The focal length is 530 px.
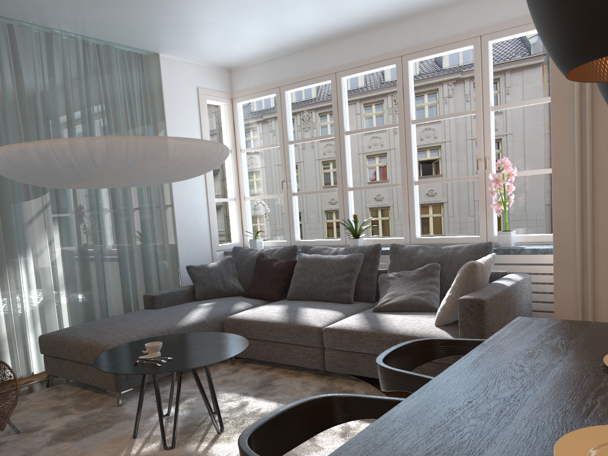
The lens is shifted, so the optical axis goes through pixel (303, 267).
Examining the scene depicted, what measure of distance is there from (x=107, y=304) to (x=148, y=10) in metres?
2.43

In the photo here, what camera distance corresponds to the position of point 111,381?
11.3ft

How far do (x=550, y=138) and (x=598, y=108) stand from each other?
5554 centimetres

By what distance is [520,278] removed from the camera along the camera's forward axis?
11.6 feet

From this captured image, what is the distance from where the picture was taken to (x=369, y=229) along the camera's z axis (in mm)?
64704

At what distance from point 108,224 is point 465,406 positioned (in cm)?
399

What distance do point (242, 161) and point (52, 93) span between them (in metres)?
20.7

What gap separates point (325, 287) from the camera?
430 centimetres

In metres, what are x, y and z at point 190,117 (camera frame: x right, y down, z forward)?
(-1.16, -1.53, 5.36)

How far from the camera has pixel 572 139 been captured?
3027 mm

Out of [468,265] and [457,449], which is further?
[468,265]

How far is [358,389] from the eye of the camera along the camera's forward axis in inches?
136

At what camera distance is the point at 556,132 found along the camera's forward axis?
3070 mm

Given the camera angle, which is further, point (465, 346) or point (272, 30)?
point (272, 30)

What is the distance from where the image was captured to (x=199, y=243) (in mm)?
5481

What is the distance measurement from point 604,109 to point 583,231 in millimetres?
681

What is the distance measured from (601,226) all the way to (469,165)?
57745 millimetres

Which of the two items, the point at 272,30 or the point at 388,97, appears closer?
the point at 272,30

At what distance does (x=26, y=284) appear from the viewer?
13.4ft

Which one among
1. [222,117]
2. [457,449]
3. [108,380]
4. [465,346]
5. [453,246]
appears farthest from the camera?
[222,117]

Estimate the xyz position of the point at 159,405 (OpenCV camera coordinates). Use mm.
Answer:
(-765, 729, 2777)

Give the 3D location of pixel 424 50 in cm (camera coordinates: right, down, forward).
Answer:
(102, -184, 444)

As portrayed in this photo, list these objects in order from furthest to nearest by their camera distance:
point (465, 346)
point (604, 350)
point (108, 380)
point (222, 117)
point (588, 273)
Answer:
point (222, 117)
point (108, 380)
point (588, 273)
point (465, 346)
point (604, 350)
